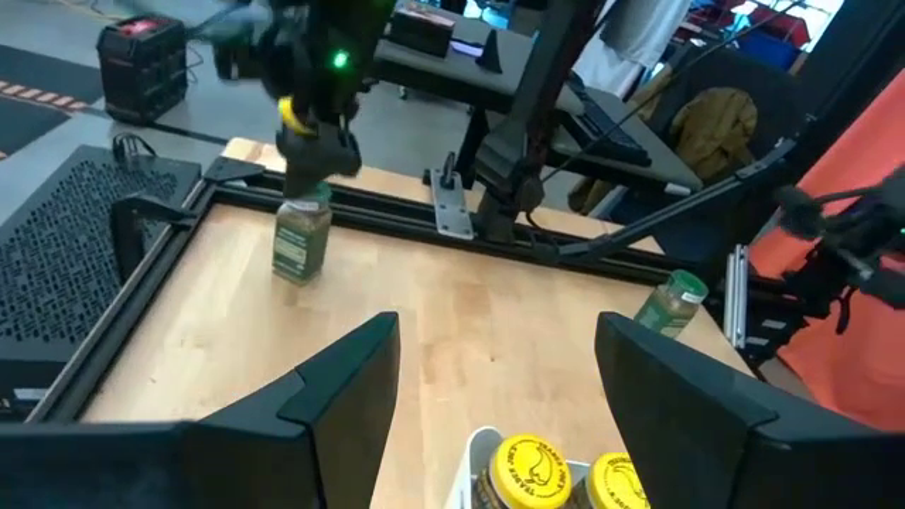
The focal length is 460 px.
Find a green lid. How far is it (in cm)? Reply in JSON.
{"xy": [683, 283], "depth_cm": 53.9}
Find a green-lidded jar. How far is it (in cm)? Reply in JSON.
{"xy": [303, 214], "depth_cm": 44.6}
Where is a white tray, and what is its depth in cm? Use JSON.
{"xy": [485, 439], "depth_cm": 32.3}
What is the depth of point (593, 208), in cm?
170.7
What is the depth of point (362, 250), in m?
0.57
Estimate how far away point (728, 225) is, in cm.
68.8
